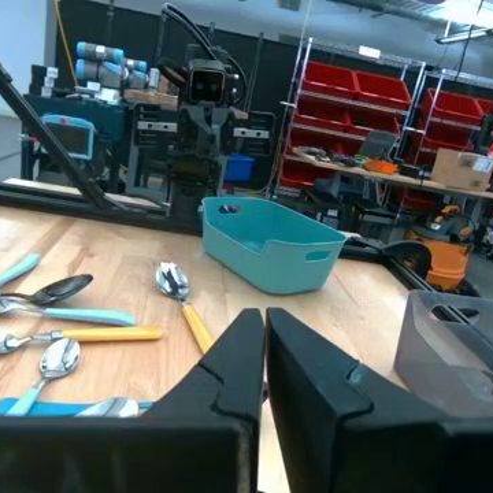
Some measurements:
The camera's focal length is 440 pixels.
Operator: Estimate how much forward motion is left before the fingertips draw even with the silver spoon seen at (59, 360).
Robot: 0.212 meters
Operator: Determine the vertical component, in the gripper camera image, of the silver spoon seen at (59, 360)'s offset from the gripper's pointing line.
Robot: down by 0.159 meters
Operator: How far left or right of the fingertips is the silver spoon seen at (59, 360)?
Robot: left by 0.143 meters
